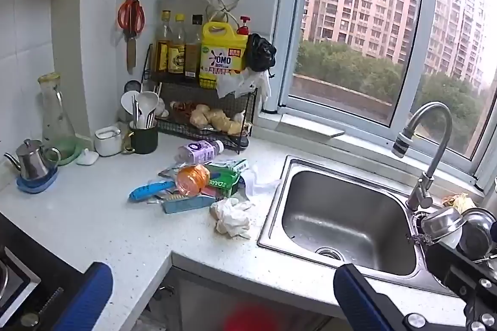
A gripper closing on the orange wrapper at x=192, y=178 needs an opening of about 72 millimeters.
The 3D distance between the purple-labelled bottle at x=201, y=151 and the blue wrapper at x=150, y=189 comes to 189 millimeters.
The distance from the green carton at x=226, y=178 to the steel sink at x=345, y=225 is 497 millimeters.
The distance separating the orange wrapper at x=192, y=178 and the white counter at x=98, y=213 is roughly 229 millimeters.
